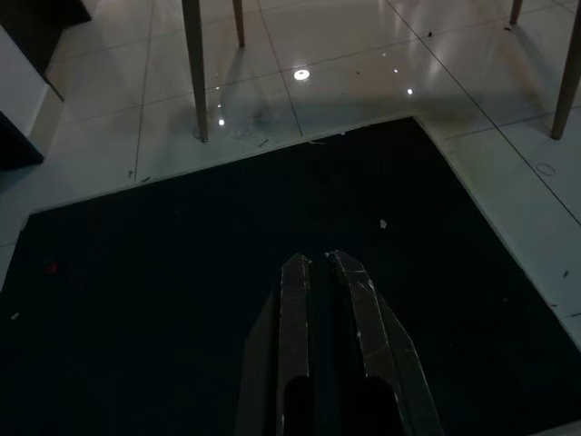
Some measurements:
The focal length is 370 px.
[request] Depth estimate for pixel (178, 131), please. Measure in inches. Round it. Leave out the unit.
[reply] 48
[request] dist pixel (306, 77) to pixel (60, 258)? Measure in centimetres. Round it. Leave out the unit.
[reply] 95
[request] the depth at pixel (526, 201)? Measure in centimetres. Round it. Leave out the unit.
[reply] 90
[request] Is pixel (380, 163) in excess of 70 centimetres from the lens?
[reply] Yep
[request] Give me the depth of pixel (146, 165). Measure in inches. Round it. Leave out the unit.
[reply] 45
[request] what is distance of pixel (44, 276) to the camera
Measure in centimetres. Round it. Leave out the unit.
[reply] 94
